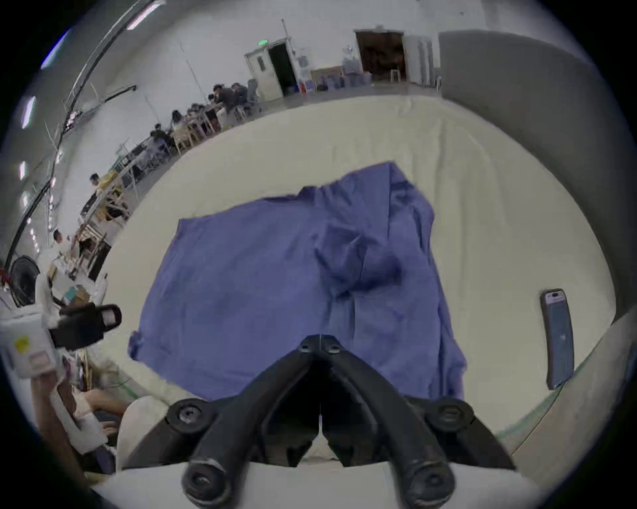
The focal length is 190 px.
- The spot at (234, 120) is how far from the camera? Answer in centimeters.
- 356.7 cm.
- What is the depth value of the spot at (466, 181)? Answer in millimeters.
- 292 mm.
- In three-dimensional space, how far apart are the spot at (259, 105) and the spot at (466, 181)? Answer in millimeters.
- 5863 mm.
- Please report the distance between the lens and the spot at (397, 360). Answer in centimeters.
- 16.8 cm.
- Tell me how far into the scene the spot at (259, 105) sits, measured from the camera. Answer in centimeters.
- 405.0 cm.
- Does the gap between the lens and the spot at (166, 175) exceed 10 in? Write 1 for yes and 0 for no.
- 1
